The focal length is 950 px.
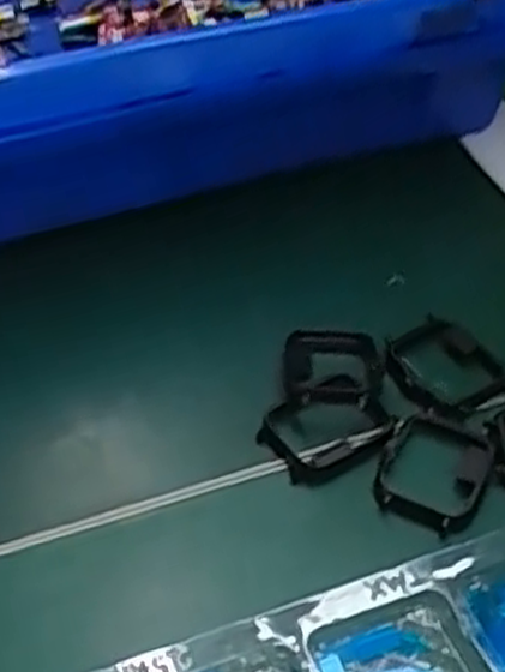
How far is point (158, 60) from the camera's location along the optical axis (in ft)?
1.179

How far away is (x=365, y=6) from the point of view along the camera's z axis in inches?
15.28

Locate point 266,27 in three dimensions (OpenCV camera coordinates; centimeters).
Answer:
(0.5, -11.5, 37.0)

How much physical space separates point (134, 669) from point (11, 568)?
2.78 inches

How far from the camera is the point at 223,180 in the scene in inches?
17.58

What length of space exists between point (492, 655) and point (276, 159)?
24.6 cm

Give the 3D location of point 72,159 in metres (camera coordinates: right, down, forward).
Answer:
(-0.074, -0.072, 0.395)

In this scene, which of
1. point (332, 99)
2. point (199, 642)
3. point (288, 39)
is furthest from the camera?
point (332, 99)

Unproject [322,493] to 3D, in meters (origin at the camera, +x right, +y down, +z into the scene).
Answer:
(0.025, 0.058, 0.344)

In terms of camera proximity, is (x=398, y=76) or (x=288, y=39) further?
(x=398, y=76)

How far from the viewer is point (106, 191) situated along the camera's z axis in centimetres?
42.3

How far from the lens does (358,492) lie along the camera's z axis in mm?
342

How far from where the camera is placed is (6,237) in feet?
1.405

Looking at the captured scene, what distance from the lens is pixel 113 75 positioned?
1.171 feet

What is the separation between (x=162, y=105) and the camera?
38.6 cm

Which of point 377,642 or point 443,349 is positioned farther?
point 443,349

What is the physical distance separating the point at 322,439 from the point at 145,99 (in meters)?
0.149

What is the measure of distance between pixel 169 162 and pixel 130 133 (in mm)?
29

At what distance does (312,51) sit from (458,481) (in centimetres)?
18.1

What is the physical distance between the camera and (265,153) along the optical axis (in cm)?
44.3

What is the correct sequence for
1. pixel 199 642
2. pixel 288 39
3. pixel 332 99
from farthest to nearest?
pixel 332 99 → pixel 288 39 → pixel 199 642
